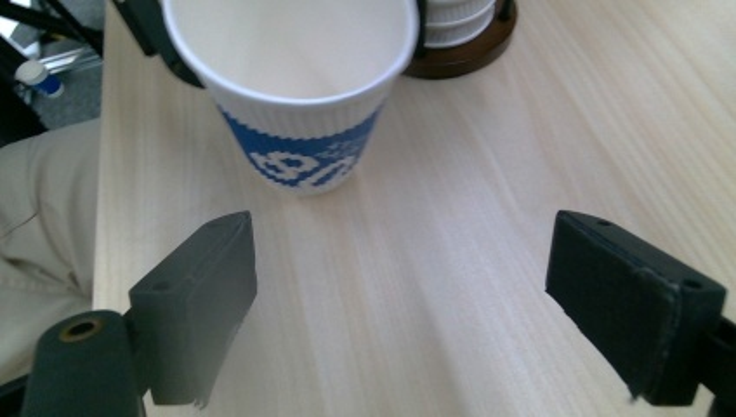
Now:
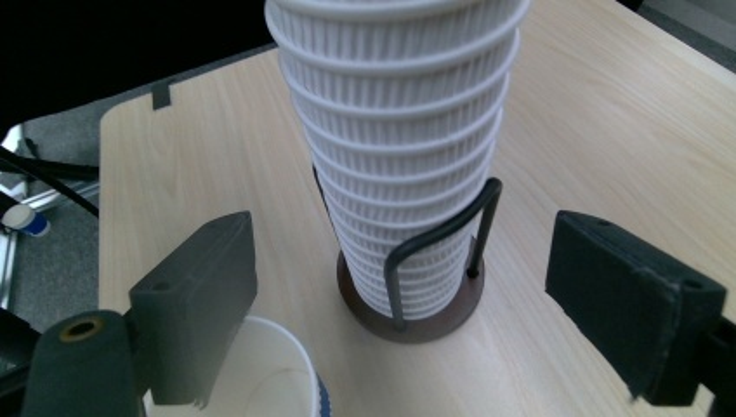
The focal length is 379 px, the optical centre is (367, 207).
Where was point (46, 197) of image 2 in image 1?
[59, 59]
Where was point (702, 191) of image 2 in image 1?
out of view
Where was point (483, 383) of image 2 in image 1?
[499, 117]
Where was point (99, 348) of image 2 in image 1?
on the gripper
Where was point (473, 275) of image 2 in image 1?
[504, 18]
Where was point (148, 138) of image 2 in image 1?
out of view
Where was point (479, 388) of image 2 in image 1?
[495, 120]
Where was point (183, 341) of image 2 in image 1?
on the gripper
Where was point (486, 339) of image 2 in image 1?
[509, 83]
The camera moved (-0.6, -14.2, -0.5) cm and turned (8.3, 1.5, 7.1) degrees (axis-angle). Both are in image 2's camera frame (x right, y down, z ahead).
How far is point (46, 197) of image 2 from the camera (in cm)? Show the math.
Match in image 1: (59, 59)
Lens distortion: small
Without the rotation = (59, 59) rotated by (-8.3, -1.5, -7.1) degrees = (42, 155)
Shift in y = 155 − 197 = -42 px
Pixels from centre = 155 − 207 = -52 px
Depth = (focal length × move down − pixels from centre × move ahead) ÷ shift = (379 × (-14.2) − (-52) × (-0.5)) ÷ (-42) = (-5381.8 − 26) ÷ (-42) = -5407.8 ÷ (-42) = 128.8 cm
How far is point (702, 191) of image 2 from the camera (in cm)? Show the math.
Match in image 1: out of view, so can't triangulate
Depth by eye ≈ 29.1 cm
